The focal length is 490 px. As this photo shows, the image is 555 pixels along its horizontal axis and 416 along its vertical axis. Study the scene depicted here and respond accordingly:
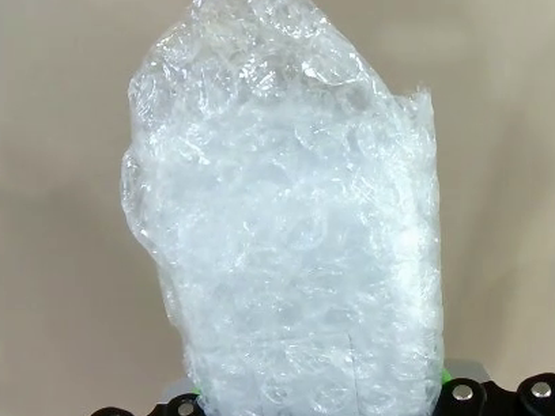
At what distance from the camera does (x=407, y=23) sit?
5.95 inches

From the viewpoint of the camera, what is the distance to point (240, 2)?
0.307 feet

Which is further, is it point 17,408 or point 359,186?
point 17,408

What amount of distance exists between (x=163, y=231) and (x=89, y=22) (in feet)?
0.306

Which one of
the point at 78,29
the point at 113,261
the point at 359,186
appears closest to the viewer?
the point at 359,186

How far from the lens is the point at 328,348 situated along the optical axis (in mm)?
95

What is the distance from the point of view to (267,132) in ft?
0.286

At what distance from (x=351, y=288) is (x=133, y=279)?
0.103m

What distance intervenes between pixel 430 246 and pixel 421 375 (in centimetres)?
2.8

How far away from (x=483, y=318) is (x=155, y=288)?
0.127 meters

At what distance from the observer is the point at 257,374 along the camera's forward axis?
0.096 m

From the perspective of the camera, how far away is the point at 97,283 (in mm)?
171

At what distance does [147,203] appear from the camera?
93 millimetres

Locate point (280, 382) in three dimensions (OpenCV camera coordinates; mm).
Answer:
(0, 35, 96)

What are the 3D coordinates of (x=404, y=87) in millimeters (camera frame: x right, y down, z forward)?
(42, -40, 157)

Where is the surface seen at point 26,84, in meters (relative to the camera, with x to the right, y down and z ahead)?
(-0.086, -0.041, 0.151)

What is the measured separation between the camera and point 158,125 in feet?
0.298

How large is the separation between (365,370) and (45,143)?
12.7 centimetres

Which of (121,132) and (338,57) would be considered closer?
(338,57)

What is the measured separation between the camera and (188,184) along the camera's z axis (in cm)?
9.1

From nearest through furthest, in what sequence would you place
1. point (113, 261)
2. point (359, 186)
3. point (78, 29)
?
point (359, 186)
point (78, 29)
point (113, 261)

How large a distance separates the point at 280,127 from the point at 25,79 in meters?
0.112
